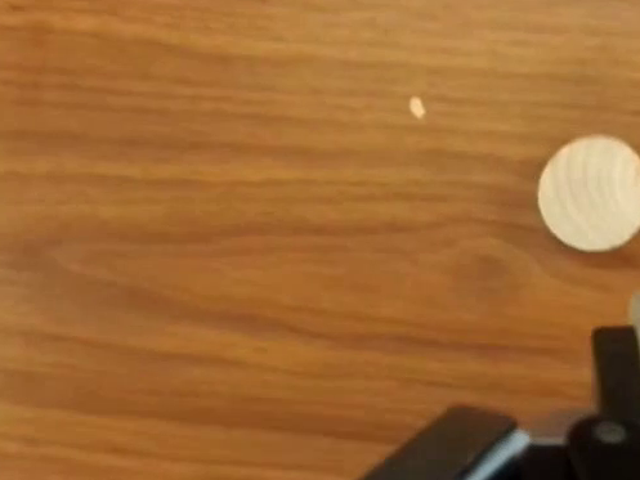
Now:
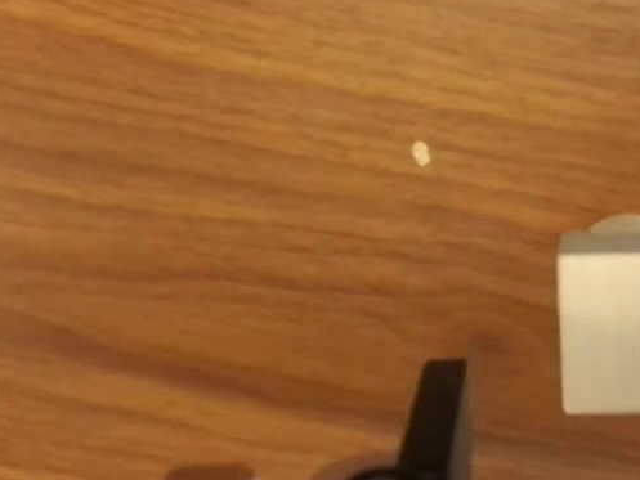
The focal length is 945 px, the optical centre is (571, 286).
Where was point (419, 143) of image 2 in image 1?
[414, 99]
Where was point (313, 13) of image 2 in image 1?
[318, 0]
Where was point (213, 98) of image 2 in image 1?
[242, 80]
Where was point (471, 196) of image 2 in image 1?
[462, 138]
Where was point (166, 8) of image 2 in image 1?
[199, 10]
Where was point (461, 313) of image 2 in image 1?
[463, 240]
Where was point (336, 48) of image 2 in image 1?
[339, 27]
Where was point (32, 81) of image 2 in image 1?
[96, 83]
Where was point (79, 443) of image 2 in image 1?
[154, 387]
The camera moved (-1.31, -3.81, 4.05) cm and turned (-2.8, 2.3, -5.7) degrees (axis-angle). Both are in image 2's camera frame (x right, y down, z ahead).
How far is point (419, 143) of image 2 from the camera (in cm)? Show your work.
Match in image 1: (414, 99)
Lens distortion: small
Corrected for the turn = (414, 99) rotated by (2.8, -2.3, 5.7) degrees = (395, 32)
Disparity in y = 32 - 143 = -111 px
Pixels from centre = 32 - 286 = -254 px
Depth = (focal length × move down - pixels from centre × move ahead) / disparity = (945 × (-3.81) - (-254) × 4.05) / (-111) = (-3600.45 - (-1028.7)) / (-111) = -2571.75 / (-111) = 23.2 cm
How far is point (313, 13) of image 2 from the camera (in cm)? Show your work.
Match in image 1: (318, 0)
Lens distortion: small
Corrected for the turn = (318, 0) rotated by (2.8, -2.3, 5.7) degrees = (305, -81)
Disparity in y = -81 - 13 = -94 px
Pixels from centre = -81 - 286 = -367 px
Depth = (focal length × move down - pixels from centre × move ahead) / disparity = (945 × (-3.81) - (-367) × 4.05) / (-94) = (-3600.45 - (-1486.35)) / (-94) = -2114.1 / (-94) = 22.5 cm
